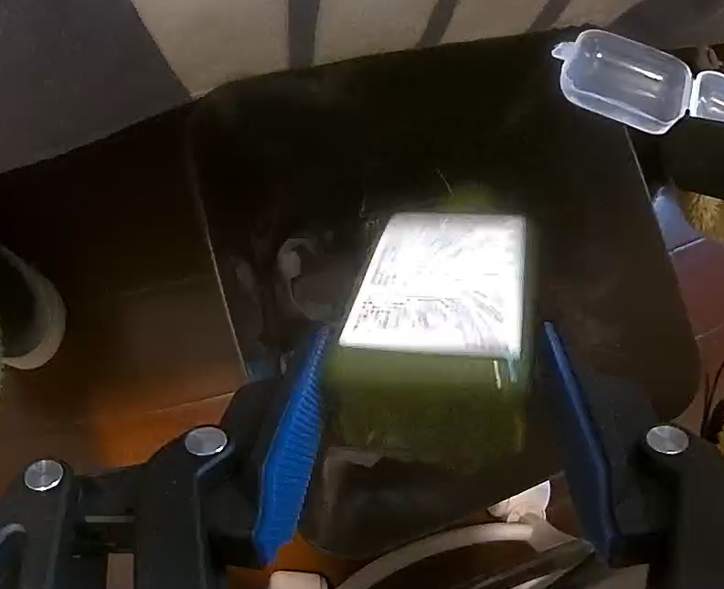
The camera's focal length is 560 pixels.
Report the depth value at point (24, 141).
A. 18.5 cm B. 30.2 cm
A
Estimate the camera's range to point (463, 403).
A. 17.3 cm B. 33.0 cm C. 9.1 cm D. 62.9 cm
C
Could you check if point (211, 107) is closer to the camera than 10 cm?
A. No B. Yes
A
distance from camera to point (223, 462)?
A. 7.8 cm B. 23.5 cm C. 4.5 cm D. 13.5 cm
A
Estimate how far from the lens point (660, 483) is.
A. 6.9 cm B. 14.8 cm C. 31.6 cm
A
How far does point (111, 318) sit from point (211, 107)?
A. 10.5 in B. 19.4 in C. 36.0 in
A
